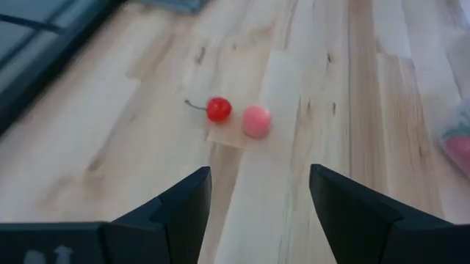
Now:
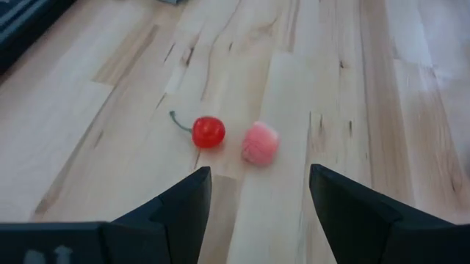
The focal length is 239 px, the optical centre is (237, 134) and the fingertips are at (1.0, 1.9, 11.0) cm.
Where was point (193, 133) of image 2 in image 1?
[206, 110]
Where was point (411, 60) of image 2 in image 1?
[393, 53]
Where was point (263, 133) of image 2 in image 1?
[259, 113]
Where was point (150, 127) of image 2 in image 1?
[170, 110]
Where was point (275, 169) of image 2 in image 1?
[269, 139]
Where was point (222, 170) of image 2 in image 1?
[227, 140]
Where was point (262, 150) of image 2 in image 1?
[259, 126]
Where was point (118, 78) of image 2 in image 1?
[144, 74]
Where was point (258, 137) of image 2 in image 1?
[255, 117]
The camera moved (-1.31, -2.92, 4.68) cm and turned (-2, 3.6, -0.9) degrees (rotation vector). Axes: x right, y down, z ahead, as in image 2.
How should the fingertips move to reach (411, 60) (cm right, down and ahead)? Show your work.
In image 1: (393, 53)
Lens distortion: small
With the camera's turn undone = (393, 53) rotated by (2, -3.6, 0.9) degrees = (375, 49)
Disparity in x = 375 - 411 = -36 px
Pixels from centre = 375 - 237 = 138 px
Depth = (focal length · move right - pixels from centre · move ahead) / disparity = (239 · (-1.31) - 138 · 4.68) / (-36) = (-313.09 - 645.84) / (-36) = -958.93 / (-36) = 26.6 cm
Right of the camera ≈ 19.7 cm
Down from the camera ≈ -8.4 cm
Offset = (right, down, depth) - fingertips = (19.7, -8.4, 26.6) - (1.0, 1.9, 11.0) = (18.7, -10.3, 15.6) cm
Is that point where the fingertips would close? no
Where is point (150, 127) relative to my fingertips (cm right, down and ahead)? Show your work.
In image 1: (170, 110)
Lens distortion: small
With the camera's turn undone = (170, 110) rotated by (2, -3.6, 0.9) degrees = (154, 100)
Disparity in y = 100 - 127 = -27 px
Pixels from centre = 100 - 134 = -34 px
Depth = (focal length · move down - pixels from centre · move ahead) / disparity = (239 · (-2.92) - (-34) · 4.68) / (-27) = (-697.88 - (-159.12)) / (-27) = -538.76 / (-27) = 20.0 cm
Right of the camera = (x - centre x) · depth / focal length = (150 - 237) · 20.0 / 239 = -7.3 cm
Down from the camera = (y - centre y) · depth / focal length = (127 - 134) · 20.0 / 239 = -0.6 cm
Offset = (right, down, depth) - fingertips = (-7.3, -0.6, 20.0) - (1.0, 1.9, 11.0) = (-8.3, -2.5, 9.0) cm
Is that point where the fingertips would close? no
